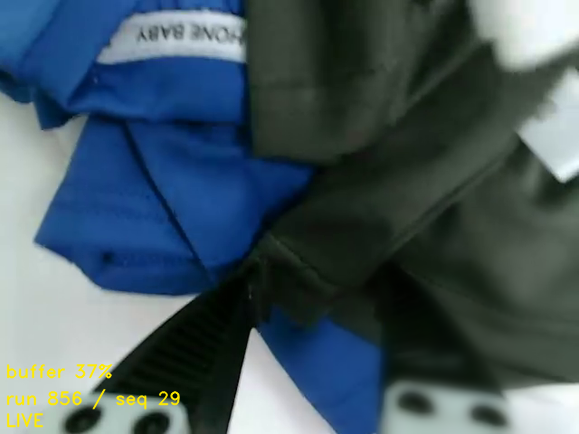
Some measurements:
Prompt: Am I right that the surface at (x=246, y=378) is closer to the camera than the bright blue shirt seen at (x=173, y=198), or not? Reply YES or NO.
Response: NO

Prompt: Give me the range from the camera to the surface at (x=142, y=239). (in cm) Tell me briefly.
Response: 12.1 cm or so.

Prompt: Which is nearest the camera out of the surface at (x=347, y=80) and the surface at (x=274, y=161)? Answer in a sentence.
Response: Pretty sure it's the surface at (x=347, y=80).

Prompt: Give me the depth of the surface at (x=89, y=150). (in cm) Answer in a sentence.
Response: It's 12.1 cm away.

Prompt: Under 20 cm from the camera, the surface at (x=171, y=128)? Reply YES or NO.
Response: YES

